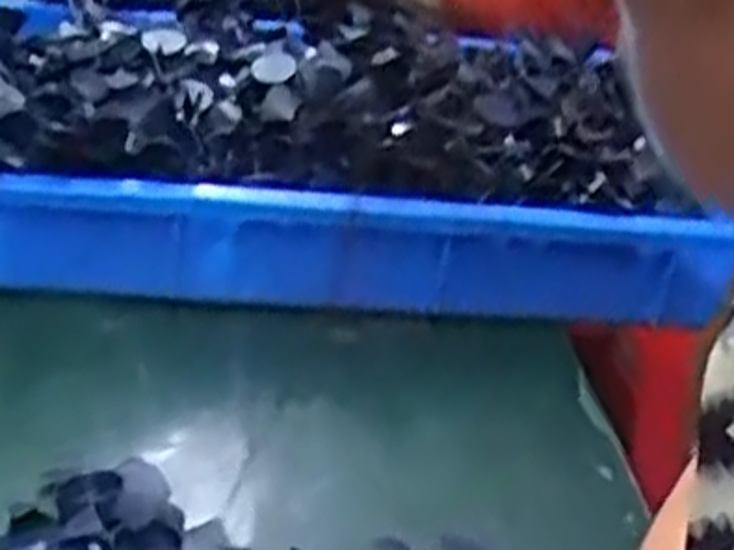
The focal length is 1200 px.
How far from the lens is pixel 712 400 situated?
32.8cm

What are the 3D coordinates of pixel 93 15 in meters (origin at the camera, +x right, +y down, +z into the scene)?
(-0.199, -0.189, 0.877)

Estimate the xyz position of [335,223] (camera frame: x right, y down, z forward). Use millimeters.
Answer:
(-19, -30, 714)

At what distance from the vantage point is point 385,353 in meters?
0.712

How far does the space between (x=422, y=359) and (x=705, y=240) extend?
188mm

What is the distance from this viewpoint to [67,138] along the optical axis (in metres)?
0.675

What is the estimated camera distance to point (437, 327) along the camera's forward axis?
727mm

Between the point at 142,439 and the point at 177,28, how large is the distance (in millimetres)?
348

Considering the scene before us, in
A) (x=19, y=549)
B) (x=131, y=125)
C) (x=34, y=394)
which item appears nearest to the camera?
(x=19, y=549)

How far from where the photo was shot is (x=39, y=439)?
1.917 feet

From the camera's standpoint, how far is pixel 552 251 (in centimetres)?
73.2

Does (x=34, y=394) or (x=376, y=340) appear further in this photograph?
(x=376, y=340)

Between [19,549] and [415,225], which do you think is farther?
[415,225]

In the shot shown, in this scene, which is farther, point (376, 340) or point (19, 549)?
point (376, 340)

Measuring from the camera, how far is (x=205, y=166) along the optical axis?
72.7 centimetres

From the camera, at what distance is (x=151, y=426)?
2.058 ft

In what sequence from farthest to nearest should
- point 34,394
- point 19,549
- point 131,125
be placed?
1. point 131,125
2. point 34,394
3. point 19,549

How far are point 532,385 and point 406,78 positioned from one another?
25.0cm

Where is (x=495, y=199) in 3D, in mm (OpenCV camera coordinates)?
(77, -45, 735)

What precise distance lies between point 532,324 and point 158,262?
8.90 inches

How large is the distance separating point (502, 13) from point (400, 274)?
0.521m

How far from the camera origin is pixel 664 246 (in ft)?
2.426

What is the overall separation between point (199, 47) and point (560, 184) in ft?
0.875
